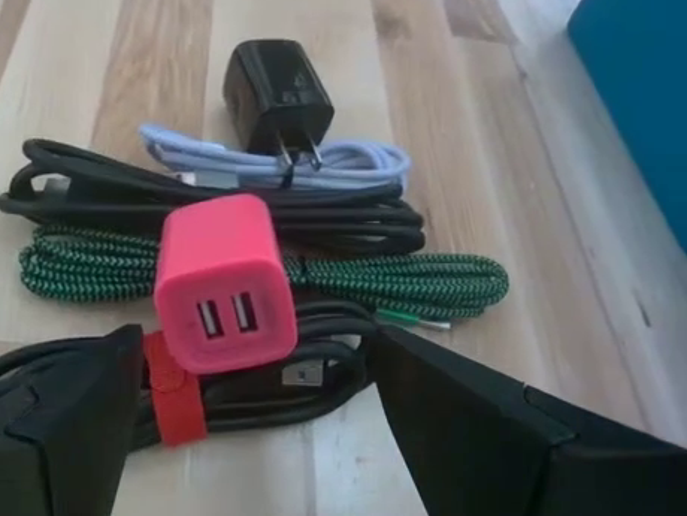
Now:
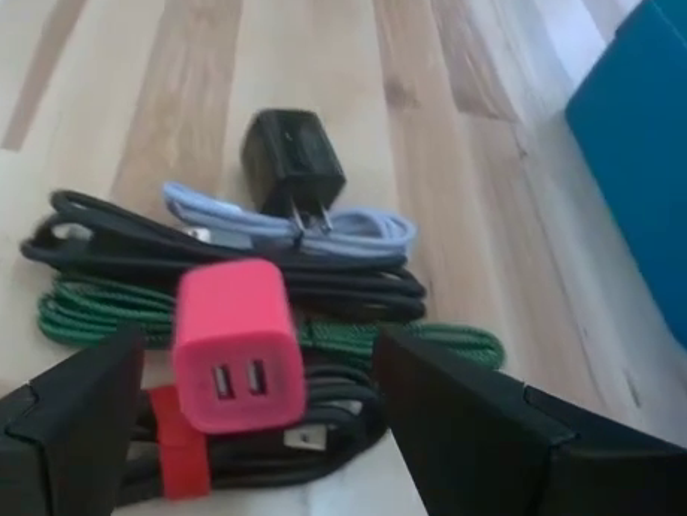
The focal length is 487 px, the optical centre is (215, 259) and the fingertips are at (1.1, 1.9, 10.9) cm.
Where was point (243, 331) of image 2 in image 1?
[227, 263]
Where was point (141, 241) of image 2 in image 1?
[122, 187]
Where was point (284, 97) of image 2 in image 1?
[266, 31]
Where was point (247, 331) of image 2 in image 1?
[232, 263]
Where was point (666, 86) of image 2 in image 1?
out of view
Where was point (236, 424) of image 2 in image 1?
[228, 362]
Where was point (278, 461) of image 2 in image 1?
[276, 400]
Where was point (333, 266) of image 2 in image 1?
[325, 201]
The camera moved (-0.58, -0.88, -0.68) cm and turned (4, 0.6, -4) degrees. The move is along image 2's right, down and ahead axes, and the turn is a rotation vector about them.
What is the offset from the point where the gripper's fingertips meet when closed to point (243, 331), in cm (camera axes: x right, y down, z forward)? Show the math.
Same point in image 1: (227, 263)
Lens distortion: small
Corrected for the turn = (227, 263) rotated by (-4, -0.6, 4) degrees = (220, 298)
Shift in y = 298 - 331 = -33 px
Pixels from centre = 298 - 259 = 39 px
Depth = (focal length × move down - pixels from centre × move ahead) / shift = (487 × (-0.88) - 39 × (-0.68)) / (-33) = (-428.56 - (-26.52)) / (-33) = -402.04 / (-33) = 12.2 cm
Right of the camera = (x - centre x) × depth / focal length = (243 - 215) × 12.2 / 487 = 0.7 cm
Down from the camera = (y - centre y) × depth / focal length = (331 - 259) × 12.2 / 487 = 1.8 cm
Offset = (right, down, depth) - fingertips = (0.7, 1.8, 12.2) - (1.1, 1.9, 10.9) = (-0.4, -0.1, 1.3) cm
Would closing now pinch that exact spot? maybe
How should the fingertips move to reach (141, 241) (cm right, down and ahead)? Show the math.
Same point in image 1: (122, 187)
Lens distortion: small
Corrected for the turn = (122, 187) rotated by (-4, -0.6, 4) degrees = (122, 215)
Shift in y = 215 - 241 = -26 px
Pixels from centre = 215 - 259 = -44 px
Depth = (focal length × move down - pixels from centre × move ahead) / shift = (487 × (-0.88) - (-44) × (-0.68)) / (-26) = (-428.56 - 29.92) / (-26) = -458.48 / (-26) = 17.6 cm
Right of the camera = (x - centre x) × depth / focal length = (141 - 215) × 17.6 / 487 = -2.7 cm
Down from the camera = (y - centre y) × depth / focal length = (241 - 259) × 17.6 / 487 = -0.7 cm
Offset = (right, down, depth) - fingertips = (-2.7, -0.7, 17.6) - (1.1, 1.9, 10.9) = (-3.8, -2.6, 6.7) cm
Would closing now pinch that exact spot? no
